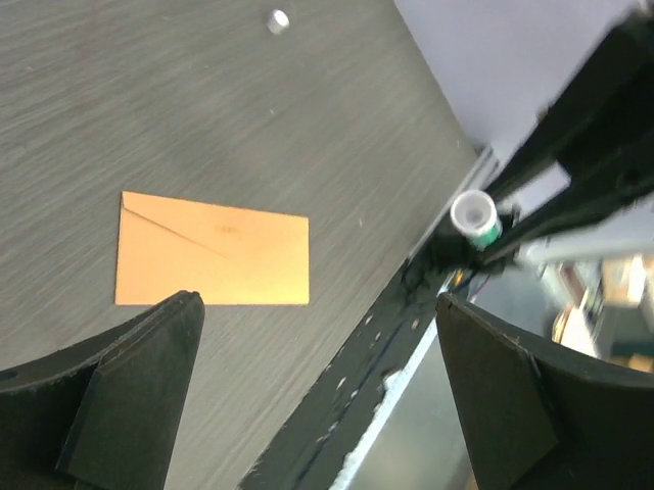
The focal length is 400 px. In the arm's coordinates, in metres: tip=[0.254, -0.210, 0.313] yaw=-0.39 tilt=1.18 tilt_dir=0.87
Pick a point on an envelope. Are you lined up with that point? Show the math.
Envelope: pixel (237, 255)
Going straight down, the gripper lands at: (137, 315)
Offset right in the picture ≈ 0.101 m
Offset up in the picture ≈ 0.068 m
Picture right, in the arm's axes = (cos(yaw), sin(yaw)) = (cos(-0.39), sin(-0.39)) = (0.925, -0.380)
Picture up, in the arm's axes = (-sin(yaw), cos(yaw)) = (0.380, 0.925)
Move = offset right × picture right + offset up × picture up = 0.101 × (0.925, -0.380) + 0.068 × (0.380, 0.925) = (0.119, 0.025) m
Target = tip + move = (0.254, -0.210) + (0.119, 0.025) = (0.373, -0.185) m
Distance to move = √(0.119² + 0.025²) = 0.122 m
Lined up (within 0.02 m)? 0.122 ≥ 0.02, so no
